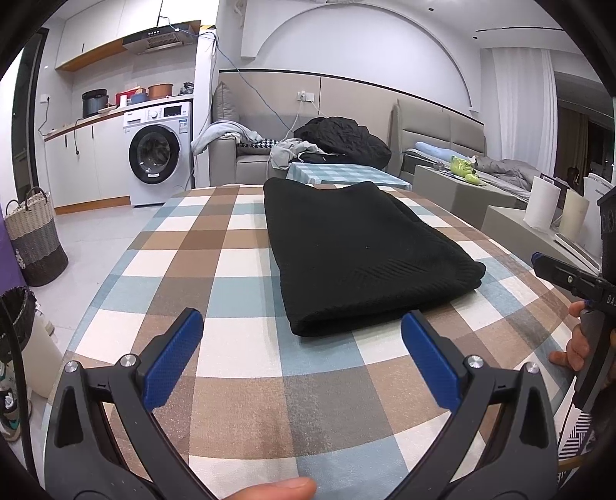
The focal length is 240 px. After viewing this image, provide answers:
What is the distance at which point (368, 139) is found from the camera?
2.022 m

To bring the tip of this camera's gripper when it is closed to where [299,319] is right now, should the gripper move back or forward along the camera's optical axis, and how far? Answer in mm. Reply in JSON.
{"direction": "forward", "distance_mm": 69}

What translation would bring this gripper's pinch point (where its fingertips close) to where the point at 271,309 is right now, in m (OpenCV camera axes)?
(-0.031, 0.034, 0.110)

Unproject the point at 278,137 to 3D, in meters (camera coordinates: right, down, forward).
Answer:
(-0.262, -1.205, 2.514)

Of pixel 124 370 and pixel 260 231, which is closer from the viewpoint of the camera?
pixel 124 370

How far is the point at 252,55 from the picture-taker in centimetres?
210.1

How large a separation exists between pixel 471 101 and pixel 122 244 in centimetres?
505.2

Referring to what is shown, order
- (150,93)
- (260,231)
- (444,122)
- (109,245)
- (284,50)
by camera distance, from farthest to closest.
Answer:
(444,122) > (284,50) > (150,93) > (109,245) > (260,231)

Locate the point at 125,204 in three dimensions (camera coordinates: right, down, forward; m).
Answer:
(-1.793, -0.399, 1.926)

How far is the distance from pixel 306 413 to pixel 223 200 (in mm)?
507

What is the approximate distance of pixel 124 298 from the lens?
22.2 cm

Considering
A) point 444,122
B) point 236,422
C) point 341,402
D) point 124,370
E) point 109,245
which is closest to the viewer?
point 124,370

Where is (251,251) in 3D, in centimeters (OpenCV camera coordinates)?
(-7.3, 1.2, 34.5)

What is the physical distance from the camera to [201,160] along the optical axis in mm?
1826

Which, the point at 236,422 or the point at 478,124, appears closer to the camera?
the point at 236,422

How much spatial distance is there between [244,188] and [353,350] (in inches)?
21.74

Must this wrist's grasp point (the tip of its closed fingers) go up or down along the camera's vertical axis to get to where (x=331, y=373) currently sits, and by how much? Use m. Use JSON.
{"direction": "down", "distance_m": 0.073}

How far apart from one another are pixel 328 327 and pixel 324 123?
2247mm

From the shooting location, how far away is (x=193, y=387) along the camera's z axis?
0.148 m

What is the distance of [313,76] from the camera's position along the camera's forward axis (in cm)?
248.2

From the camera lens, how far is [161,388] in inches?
2.63

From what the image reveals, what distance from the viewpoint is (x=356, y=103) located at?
2.768 m

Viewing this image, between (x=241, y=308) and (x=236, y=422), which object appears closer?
(x=236, y=422)

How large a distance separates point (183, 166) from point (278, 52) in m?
1.882

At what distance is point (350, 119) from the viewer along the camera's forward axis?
227.8cm

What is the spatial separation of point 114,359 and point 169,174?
202.5 cm

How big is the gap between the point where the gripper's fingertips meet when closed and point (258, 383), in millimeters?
89
